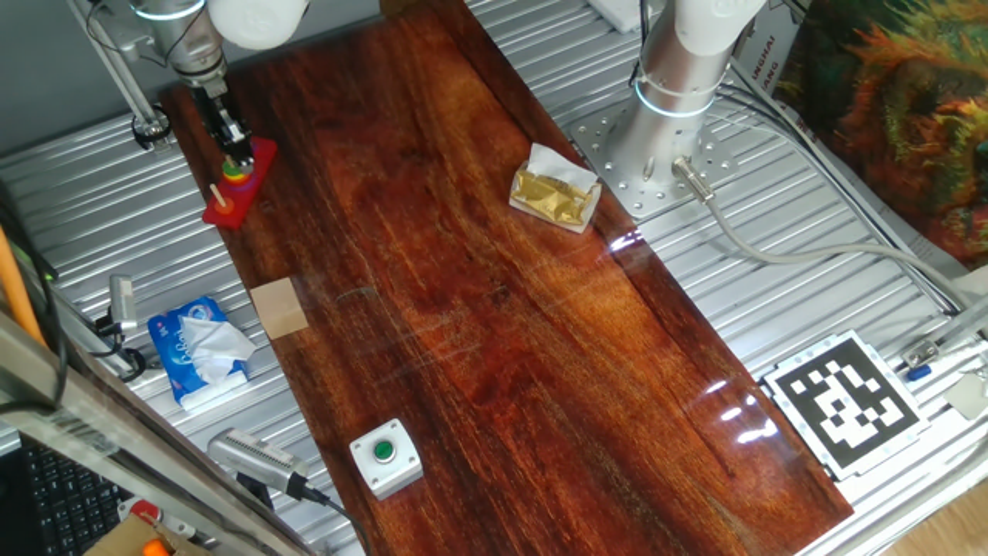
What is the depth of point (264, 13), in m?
0.784
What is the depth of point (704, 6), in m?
0.896
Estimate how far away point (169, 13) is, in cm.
87.2
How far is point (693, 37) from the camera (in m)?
0.947
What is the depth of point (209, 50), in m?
0.939
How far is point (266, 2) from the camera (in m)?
0.774
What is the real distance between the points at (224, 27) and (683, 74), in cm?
60.9
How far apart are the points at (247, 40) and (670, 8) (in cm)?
53.8
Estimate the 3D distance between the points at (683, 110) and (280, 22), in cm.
59.4
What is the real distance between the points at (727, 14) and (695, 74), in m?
0.111
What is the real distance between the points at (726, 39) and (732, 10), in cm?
5.5
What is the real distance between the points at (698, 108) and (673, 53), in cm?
12.8
